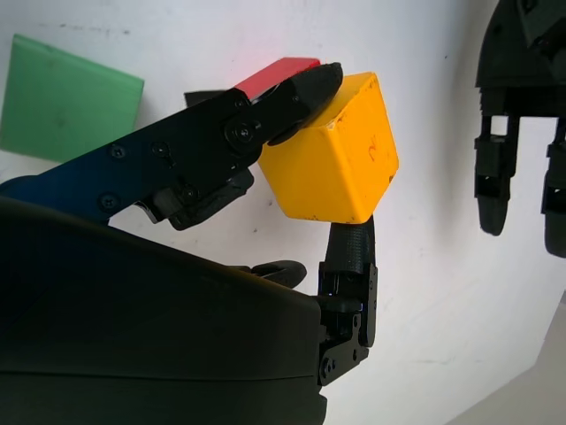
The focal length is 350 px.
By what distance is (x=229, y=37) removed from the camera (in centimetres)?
21.3

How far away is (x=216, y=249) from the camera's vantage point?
26.6 cm

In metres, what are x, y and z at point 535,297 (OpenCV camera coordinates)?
(0.438, 0.150, 0.616)

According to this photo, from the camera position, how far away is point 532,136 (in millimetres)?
416

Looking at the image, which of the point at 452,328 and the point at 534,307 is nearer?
the point at 452,328

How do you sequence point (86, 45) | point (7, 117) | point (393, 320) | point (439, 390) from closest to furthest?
point (7, 117) < point (86, 45) < point (393, 320) < point (439, 390)

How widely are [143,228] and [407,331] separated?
362 millimetres

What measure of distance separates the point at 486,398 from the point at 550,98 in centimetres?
66.5

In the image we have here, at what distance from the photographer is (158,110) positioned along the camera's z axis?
0.208m

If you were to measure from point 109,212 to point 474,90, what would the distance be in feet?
1.198

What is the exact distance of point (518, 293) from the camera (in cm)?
57.5

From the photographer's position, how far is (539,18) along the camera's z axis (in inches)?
7.79

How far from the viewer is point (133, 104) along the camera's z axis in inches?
6.20

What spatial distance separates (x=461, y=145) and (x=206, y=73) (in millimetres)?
273

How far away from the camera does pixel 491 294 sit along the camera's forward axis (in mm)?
525

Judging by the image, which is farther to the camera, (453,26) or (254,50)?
(453,26)

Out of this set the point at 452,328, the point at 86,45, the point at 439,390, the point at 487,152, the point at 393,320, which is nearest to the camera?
the point at 86,45

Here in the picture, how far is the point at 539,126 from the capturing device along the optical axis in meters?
0.415

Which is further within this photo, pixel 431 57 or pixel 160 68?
pixel 431 57

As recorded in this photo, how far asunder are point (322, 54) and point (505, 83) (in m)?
0.129

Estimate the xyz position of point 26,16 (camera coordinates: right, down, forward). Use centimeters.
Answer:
(-12.6, -9.4, 16.5)

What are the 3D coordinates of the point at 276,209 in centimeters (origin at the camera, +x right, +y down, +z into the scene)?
(-1.1, -0.3, 28.0)

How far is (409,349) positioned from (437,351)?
0.231 ft
